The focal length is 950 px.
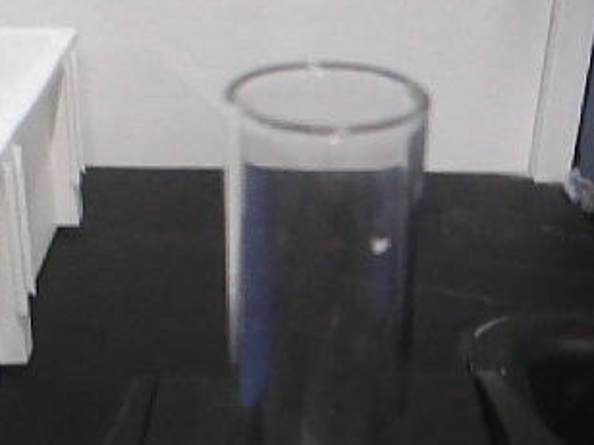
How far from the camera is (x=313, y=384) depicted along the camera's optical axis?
0.096 m

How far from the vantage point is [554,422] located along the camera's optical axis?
46.9 centimetres

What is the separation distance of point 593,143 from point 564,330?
169 mm

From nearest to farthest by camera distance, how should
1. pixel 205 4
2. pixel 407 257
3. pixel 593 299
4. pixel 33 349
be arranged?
pixel 407 257, pixel 33 349, pixel 593 299, pixel 205 4

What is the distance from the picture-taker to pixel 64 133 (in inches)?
21.01

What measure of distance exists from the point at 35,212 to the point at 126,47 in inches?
6.61

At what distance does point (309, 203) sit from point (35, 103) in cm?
38.0

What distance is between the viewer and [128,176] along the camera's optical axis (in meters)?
0.633

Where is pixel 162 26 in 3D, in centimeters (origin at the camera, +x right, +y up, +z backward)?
(-8.4, 12.4, -60.3)

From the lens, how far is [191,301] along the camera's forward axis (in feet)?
1.619

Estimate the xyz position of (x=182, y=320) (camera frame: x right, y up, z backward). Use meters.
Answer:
(-0.057, -0.049, -0.479)

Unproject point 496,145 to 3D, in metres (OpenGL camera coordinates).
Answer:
(0.135, 0.051, -0.643)

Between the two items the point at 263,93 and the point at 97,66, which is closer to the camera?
the point at 263,93

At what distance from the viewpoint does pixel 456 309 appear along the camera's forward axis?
1.615 ft

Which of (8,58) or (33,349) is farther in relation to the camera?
(8,58)

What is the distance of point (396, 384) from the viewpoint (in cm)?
9.7

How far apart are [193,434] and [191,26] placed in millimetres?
525

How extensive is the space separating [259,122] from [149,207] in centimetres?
51.0

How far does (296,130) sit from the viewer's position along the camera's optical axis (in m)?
0.089

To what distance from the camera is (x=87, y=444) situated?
0.395 m

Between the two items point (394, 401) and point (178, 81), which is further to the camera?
point (178, 81)

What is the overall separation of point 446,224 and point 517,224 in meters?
0.043

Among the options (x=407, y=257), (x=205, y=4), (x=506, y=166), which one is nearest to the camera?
(x=407, y=257)
